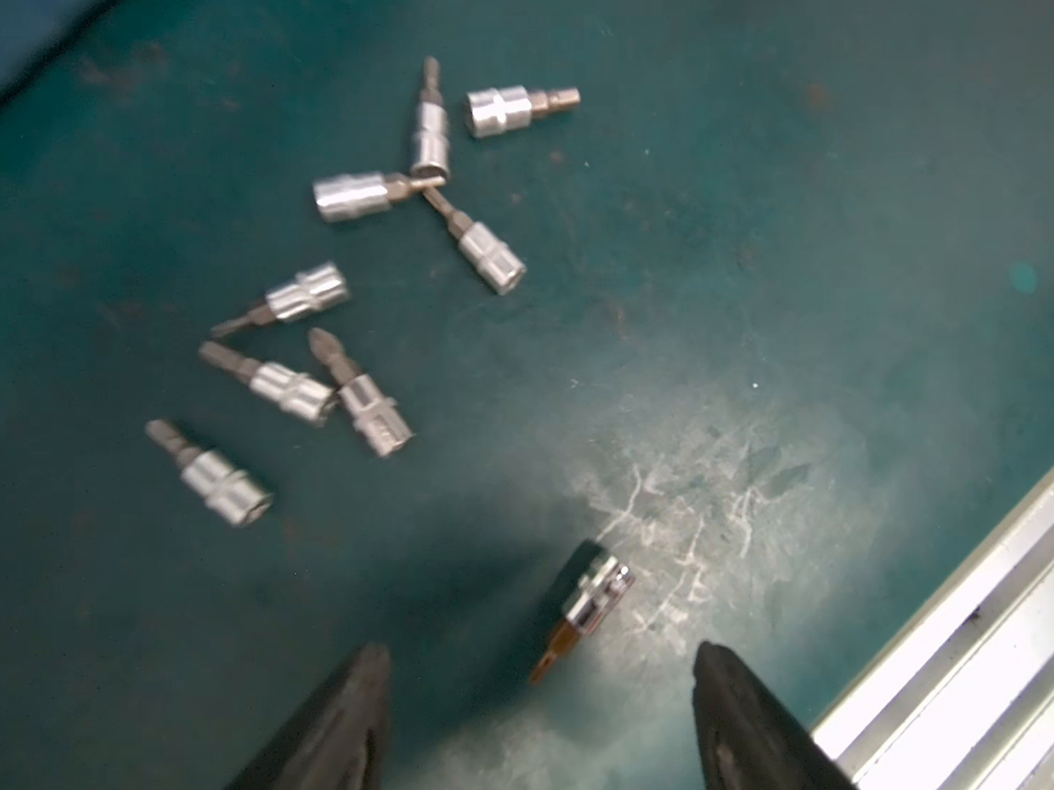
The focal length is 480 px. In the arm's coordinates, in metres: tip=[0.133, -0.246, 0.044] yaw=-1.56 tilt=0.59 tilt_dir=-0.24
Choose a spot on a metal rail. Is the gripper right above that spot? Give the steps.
Metal rail: pixel (1047, 582)
Spot straight below the gripper: (522, 619)
Offset right in the image ≈ 0.172 m
Offset up in the image ≈ 0.003 m
Image right, in the arm's axes = (cos(yaw), sin(yaw)) = (cos(-1.56), sin(-1.56)) = (0.011, -1.000)
Image up, in the arm's axes = (-sin(yaw), cos(yaw)) = (1.000, 0.011)
Move = offset right × image right + offset up × image up = 0.172 × (0.011, -1.000) + 0.003 × (1.000, 0.011) = (0.005, -0.172) m
New position = tip + move = (0.133, -0.246) + (0.005, -0.172) = (0.138, -0.418) m
Distance to move = √(0.005² + (-0.172)²) = 0.172 m
Lined up (within 0.02 m)? 0.172 ≥ 0.02, so no
